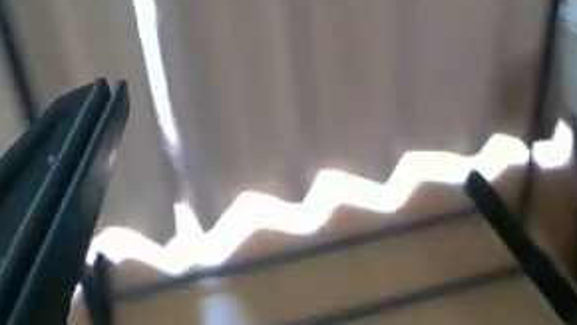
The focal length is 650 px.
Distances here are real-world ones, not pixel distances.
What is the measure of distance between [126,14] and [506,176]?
0.81m

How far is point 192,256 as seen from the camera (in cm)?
119.8

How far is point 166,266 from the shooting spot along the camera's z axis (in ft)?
3.90

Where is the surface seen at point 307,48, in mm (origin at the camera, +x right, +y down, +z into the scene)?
(32, -190, 1074)

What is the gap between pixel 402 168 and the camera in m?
1.30

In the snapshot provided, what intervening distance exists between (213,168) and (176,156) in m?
0.08

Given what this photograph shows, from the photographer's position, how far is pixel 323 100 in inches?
45.43

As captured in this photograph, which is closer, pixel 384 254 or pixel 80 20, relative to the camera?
pixel 80 20

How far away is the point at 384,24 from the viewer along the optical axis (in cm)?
107.7

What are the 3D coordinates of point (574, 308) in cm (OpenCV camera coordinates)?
(46.1, 23.3, 103.8)

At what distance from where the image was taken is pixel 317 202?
126.7cm

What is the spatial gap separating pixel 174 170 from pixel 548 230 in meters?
0.68

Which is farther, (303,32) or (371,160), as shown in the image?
(371,160)

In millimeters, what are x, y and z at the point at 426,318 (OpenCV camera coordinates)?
(227, 252, 1065)

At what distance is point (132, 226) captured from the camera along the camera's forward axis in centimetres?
119.0

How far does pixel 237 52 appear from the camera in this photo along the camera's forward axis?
41.48 inches

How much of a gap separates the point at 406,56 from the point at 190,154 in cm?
41.7

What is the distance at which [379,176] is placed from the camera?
127.2 cm

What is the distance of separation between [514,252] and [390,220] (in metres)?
0.23

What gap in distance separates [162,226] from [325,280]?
307 millimetres

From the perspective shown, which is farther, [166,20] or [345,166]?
[345,166]
